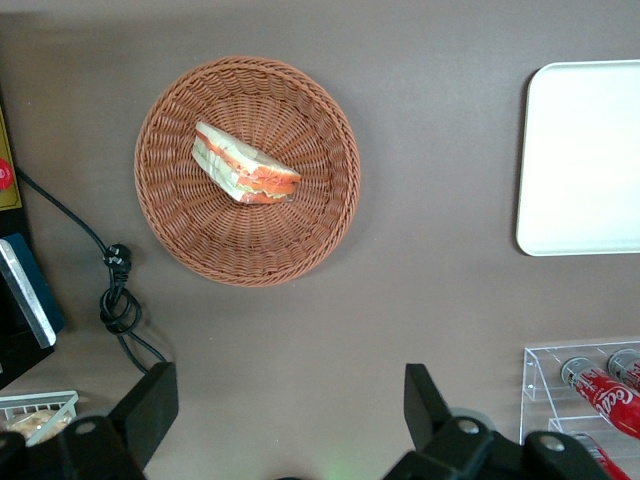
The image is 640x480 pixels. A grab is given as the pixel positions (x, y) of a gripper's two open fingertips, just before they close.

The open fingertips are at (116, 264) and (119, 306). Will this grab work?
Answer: No

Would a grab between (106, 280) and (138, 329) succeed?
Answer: Yes

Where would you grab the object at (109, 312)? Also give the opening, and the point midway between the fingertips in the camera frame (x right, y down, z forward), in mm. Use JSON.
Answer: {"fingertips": [[95, 285], [140, 286]], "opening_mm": 68, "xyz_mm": [-310, 61, 584]}

